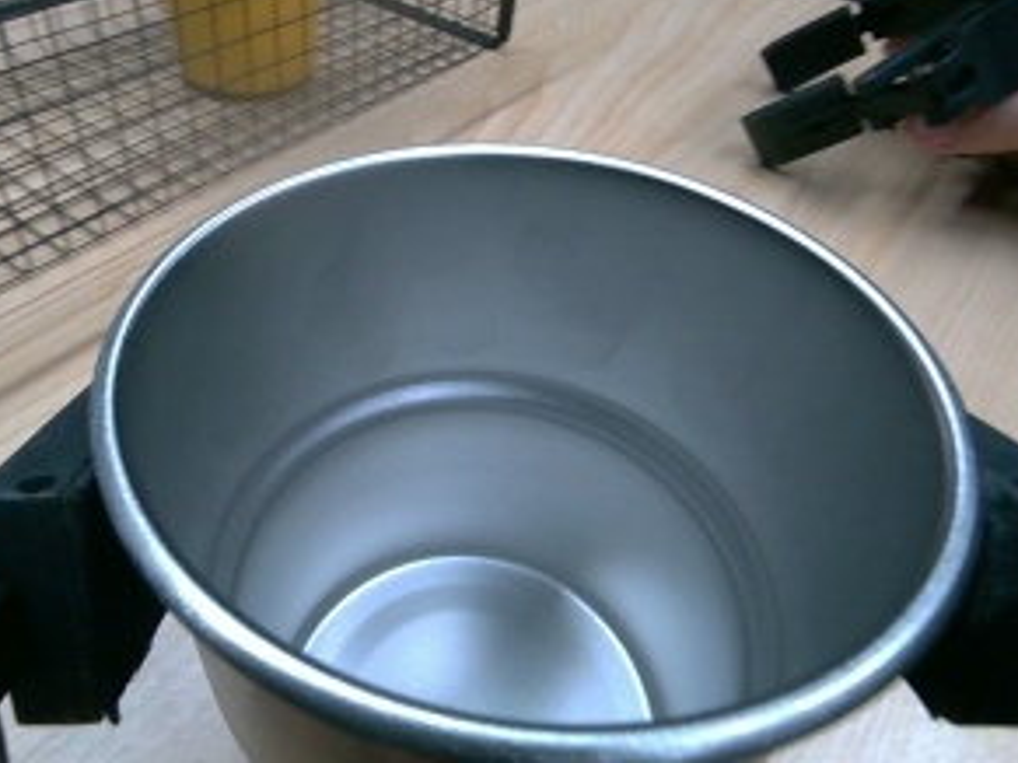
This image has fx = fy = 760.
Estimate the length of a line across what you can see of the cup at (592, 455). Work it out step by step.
Actual size ≈ 7.3 cm
Edge pixels: (96, 455), (974, 455)
Apparent size = 974 - 96 = 878 px
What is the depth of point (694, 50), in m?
0.396
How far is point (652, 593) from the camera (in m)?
0.109
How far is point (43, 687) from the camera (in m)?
0.069
